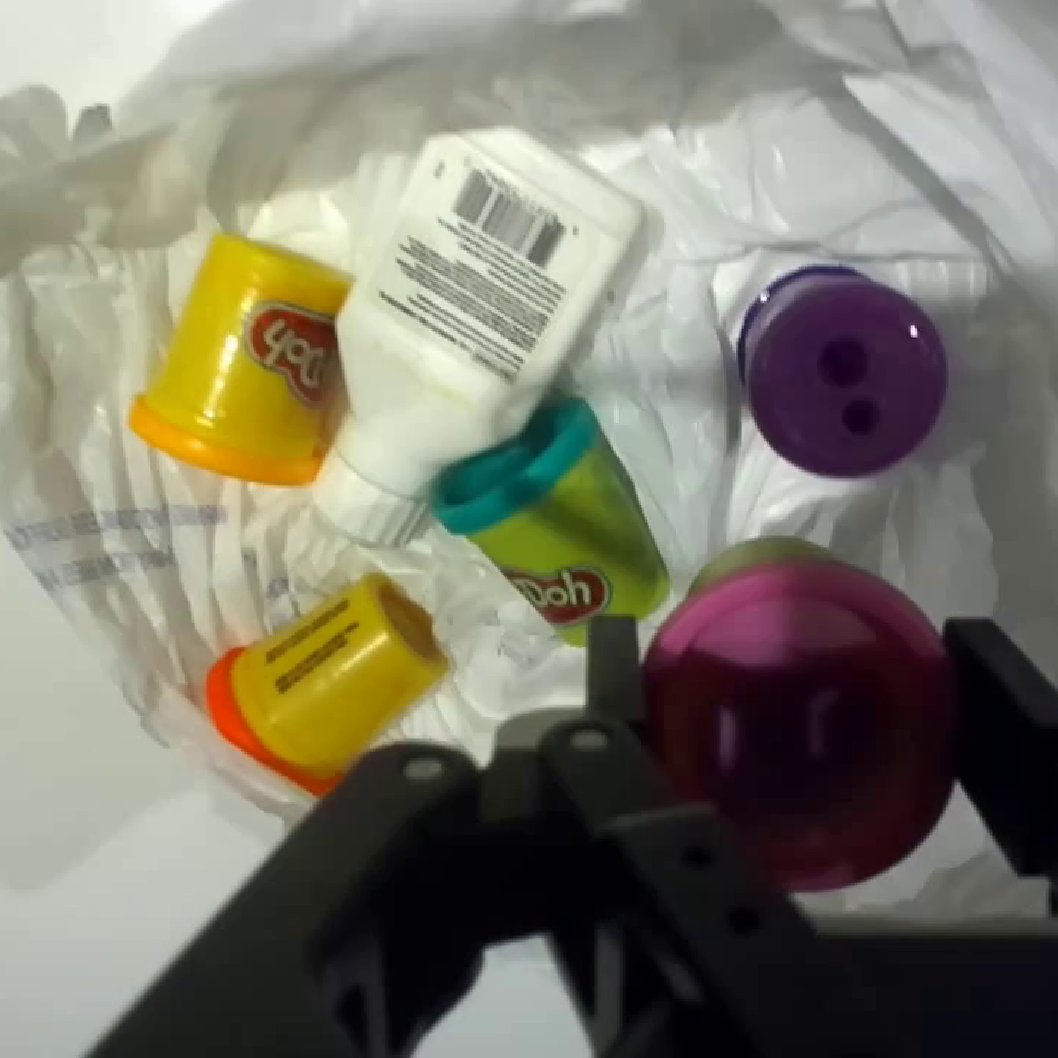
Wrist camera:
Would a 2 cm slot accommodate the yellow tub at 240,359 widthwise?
No.
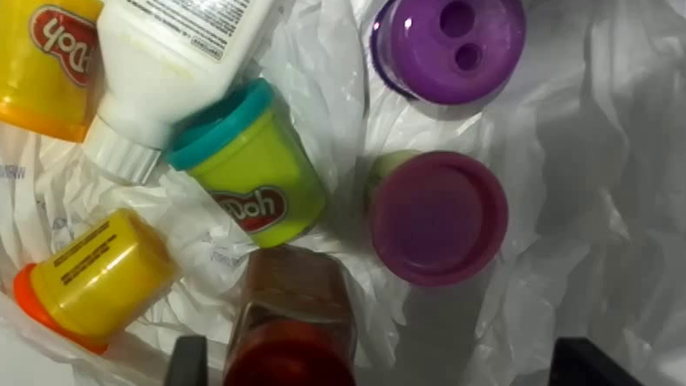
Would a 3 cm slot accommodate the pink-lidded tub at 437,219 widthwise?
No.
